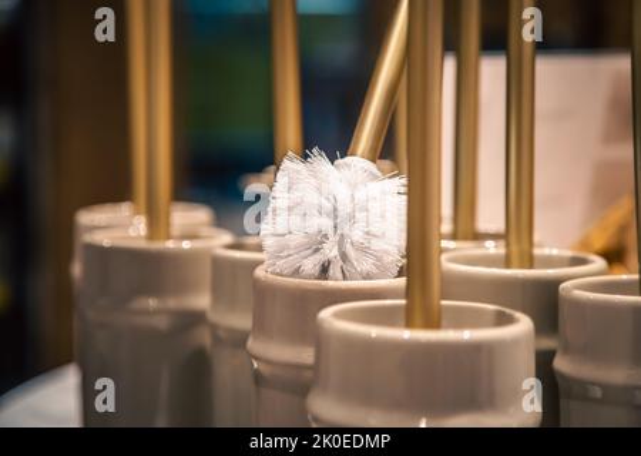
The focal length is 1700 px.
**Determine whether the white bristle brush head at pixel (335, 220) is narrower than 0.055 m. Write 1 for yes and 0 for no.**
0

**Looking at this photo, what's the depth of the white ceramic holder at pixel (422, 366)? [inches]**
~31.1 in.

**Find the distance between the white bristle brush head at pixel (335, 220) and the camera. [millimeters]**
~900 mm.

